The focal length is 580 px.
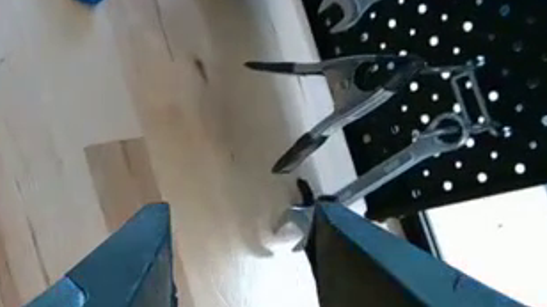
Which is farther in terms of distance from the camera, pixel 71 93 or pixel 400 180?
pixel 400 180

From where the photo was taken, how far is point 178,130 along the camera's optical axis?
36.0cm

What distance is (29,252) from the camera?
0.26 metres

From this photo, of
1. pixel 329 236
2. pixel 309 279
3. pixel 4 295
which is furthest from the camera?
pixel 309 279

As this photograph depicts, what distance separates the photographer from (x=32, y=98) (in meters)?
0.28

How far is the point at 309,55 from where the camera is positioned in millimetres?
516

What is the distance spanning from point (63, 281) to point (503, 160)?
37.2 cm

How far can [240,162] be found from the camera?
0.40 meters

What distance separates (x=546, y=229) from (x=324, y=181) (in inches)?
28.41

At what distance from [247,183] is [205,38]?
108mm

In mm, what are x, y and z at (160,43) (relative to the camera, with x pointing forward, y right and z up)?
(370, -75, 73)

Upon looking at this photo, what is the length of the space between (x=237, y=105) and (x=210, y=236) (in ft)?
0.34

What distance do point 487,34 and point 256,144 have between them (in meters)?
0.17

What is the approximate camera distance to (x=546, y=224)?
106.5 cm

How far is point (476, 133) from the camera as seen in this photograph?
15.92 inches

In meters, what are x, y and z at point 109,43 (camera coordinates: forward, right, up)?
(0.334, -0.099, 0.066)

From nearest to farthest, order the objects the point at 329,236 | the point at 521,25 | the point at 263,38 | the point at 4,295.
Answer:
1. the point at 329,236
2. the point at 4,295
3. the point at 521,25
4. the point at 263,38

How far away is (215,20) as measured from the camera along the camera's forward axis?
0.42 metres

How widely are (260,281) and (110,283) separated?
0.32 m

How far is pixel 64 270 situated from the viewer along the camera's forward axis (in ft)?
0.89

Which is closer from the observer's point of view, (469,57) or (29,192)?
(29,192)

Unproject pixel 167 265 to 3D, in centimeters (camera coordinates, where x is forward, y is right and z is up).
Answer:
(9.0, -1.7, -1.8)

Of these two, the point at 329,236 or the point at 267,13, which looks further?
the point at 267,13
